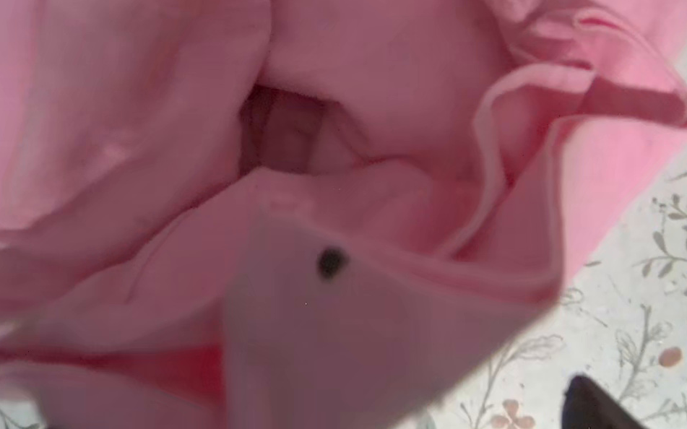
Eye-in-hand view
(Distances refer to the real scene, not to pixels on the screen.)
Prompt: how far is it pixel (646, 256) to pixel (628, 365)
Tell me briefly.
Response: Approximately 0.036 meters.

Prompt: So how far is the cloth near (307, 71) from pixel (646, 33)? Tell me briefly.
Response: Roughly 0.101 meters.

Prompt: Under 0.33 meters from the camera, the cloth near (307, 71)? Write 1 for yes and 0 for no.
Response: 1

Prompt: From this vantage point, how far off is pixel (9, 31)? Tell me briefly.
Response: I'd say 0.100 meters.

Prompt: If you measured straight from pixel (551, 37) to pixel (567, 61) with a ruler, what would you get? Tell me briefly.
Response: About 0.008 meters.

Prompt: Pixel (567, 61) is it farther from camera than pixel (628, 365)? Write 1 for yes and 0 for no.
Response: 0

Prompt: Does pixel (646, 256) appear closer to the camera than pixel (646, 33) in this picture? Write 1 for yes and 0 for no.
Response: 0

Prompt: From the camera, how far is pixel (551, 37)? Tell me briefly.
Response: 0.134 meters, roughly.

